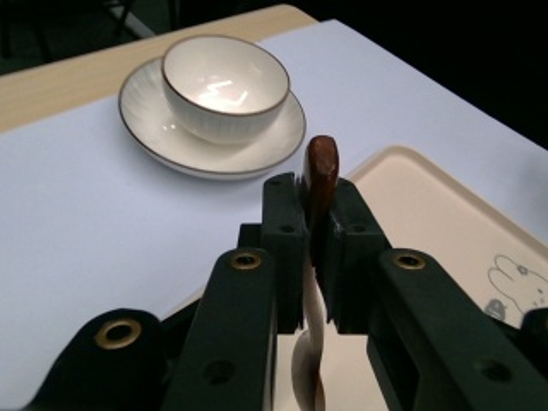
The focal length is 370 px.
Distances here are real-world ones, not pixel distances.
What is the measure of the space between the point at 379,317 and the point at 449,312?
0.069 ft

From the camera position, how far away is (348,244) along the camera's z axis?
0.082m

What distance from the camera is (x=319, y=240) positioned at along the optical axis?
0.320ft

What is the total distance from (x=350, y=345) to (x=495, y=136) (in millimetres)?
405

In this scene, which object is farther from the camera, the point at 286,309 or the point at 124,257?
the point at 124,257

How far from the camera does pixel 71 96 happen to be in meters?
0.402

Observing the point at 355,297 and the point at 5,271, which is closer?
the point at 355,297

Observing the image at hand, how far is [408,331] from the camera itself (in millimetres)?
62

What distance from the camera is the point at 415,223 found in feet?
1.224

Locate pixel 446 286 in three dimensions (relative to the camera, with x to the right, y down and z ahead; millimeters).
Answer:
(32, 15, 67)

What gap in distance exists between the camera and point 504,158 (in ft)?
1.600

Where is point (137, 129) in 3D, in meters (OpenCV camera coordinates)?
(-0.123, -0.069, 0.339)

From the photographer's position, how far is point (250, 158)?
0.368m

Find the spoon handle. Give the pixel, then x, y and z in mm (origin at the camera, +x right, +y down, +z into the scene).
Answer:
(321, 175), at (11, -7, 90)

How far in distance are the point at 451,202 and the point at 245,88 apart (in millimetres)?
254

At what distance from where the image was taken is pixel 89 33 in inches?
58.27

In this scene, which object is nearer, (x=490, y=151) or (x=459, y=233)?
(x=459, y=233)

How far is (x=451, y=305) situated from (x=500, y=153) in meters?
0.520
